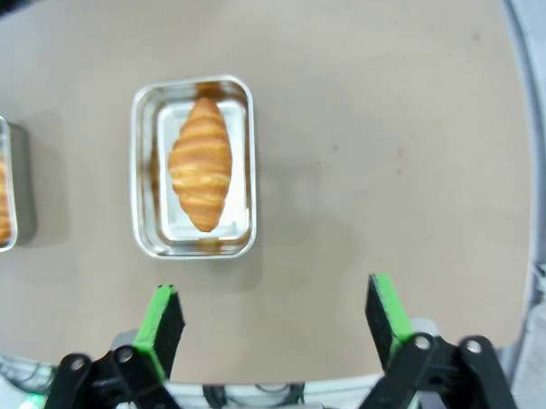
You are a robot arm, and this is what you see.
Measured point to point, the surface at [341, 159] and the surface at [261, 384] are 302 millimetres apart.
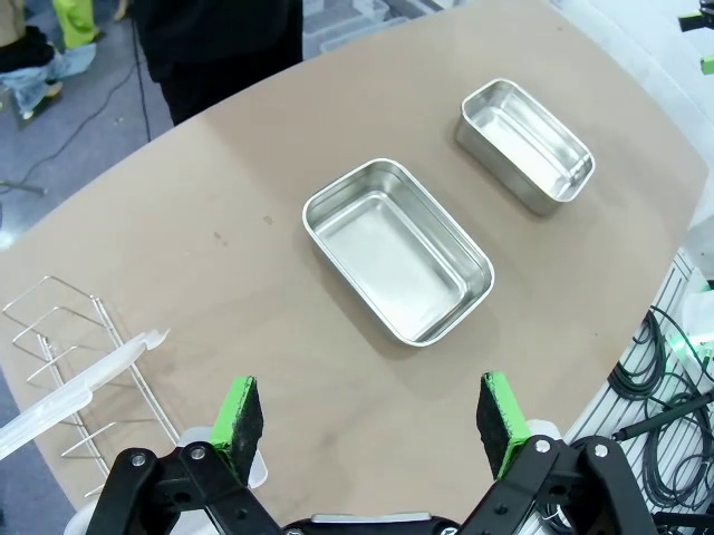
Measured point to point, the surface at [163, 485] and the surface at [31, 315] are 431 millimetres apart.
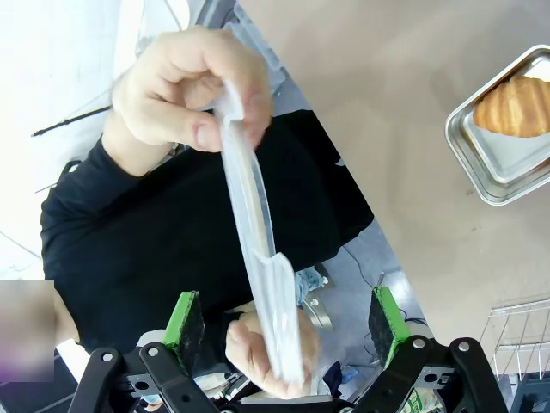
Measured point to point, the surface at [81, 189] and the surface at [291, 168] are 389 millimetres apart.
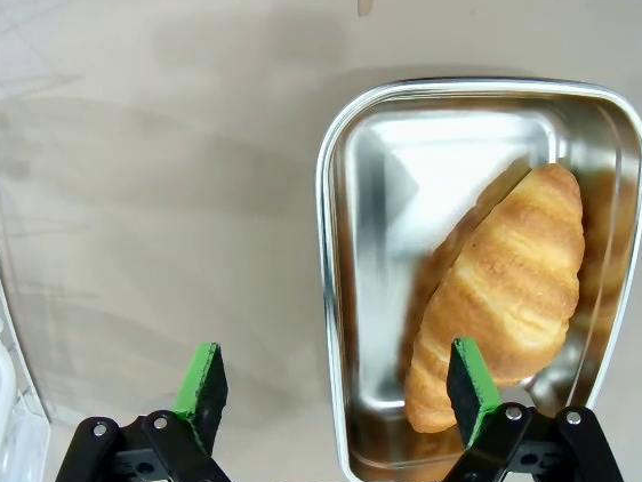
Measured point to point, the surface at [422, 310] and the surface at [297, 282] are 63 millimetres apart.
